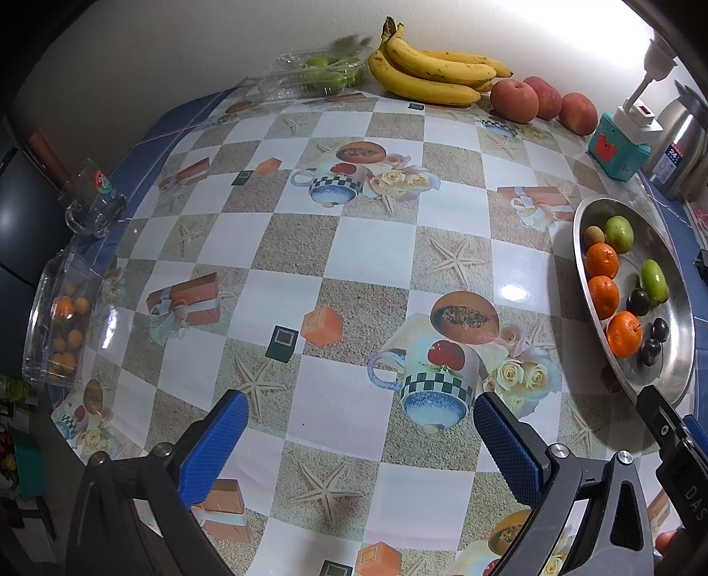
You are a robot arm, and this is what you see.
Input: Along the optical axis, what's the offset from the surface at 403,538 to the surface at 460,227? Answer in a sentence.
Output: How much farther the surface at 460,227 is than the surface at 403,538 from the camera: 77 millimeters.
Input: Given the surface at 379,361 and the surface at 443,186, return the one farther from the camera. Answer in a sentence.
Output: Of the surface at 379,361 and the surface at 443,186, the more remote from the camera is the surface at 443,186.
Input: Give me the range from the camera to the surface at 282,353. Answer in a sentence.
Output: In camera coordinates, the surface at 282,353 has a depth of 187 millimeters.
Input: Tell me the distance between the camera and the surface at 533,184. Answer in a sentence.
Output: Measured from the camera, the surface at 533,184 is 225 millimeters away.
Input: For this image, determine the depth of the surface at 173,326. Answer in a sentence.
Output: From the lens, the surface at 173,326 is about 203 millimeters away.
